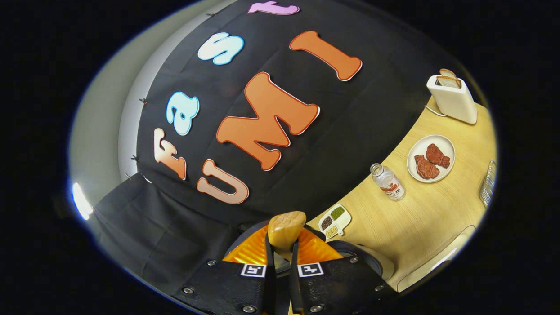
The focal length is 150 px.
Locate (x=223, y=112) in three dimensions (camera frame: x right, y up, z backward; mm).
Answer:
(-226, 208, -526)

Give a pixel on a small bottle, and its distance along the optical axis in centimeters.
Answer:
(387, 181), 30.9 centimeters

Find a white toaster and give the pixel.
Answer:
(451,101)

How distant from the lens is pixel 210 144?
0.596 metres

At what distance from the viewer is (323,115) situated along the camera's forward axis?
19.59 inches

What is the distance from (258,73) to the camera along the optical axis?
0.447 m

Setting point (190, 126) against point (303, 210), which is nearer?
point (190, 126)

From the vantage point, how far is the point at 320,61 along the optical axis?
407mm

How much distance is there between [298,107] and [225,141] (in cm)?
33.5

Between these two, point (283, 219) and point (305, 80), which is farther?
point (305, 80)

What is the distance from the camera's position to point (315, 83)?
1.471 feet

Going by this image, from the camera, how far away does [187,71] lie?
1.469 feet

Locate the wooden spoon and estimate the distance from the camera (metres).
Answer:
(285, 229), 0.088 metres

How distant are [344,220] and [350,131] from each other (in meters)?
0.408

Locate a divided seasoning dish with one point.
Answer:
[334,219]

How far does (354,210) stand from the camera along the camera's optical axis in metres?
0.501

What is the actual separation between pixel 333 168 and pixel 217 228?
2.709ft

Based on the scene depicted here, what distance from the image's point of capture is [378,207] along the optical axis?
0.405 metres

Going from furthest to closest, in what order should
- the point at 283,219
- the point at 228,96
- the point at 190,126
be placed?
the point at 190,126, the point at 228,96, the point at 283,219

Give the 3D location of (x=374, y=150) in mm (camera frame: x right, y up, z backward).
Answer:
(408, 38, -531)

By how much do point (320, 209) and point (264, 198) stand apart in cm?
31.3
